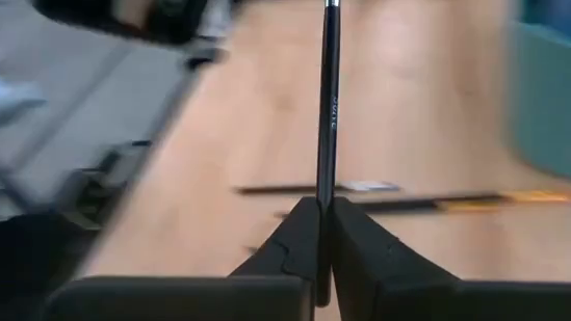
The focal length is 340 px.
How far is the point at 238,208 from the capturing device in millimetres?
303

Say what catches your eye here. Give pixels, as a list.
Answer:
- thin brush (328, 100)

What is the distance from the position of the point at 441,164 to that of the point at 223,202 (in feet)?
0.634

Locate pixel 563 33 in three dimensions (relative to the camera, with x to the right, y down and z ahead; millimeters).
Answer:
(195, -89, 227)

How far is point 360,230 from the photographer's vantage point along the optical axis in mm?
80

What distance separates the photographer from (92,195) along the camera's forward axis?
0.312m

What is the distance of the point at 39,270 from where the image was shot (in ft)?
1.087

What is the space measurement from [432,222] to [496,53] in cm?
21.1

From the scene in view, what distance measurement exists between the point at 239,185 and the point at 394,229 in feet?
0.476

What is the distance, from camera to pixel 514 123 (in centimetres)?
24.6

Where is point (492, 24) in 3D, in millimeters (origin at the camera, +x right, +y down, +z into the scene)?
(233, -153, 366)

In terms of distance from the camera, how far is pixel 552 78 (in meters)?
0.183

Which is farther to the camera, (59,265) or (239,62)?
(239,62)

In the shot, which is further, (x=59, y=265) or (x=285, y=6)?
(x=285, y=6)

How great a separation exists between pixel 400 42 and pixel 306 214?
362 mm

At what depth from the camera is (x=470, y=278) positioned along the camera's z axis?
224 millimetres

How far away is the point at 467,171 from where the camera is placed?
26.4 cm

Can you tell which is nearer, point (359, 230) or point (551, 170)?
point (359, 230)
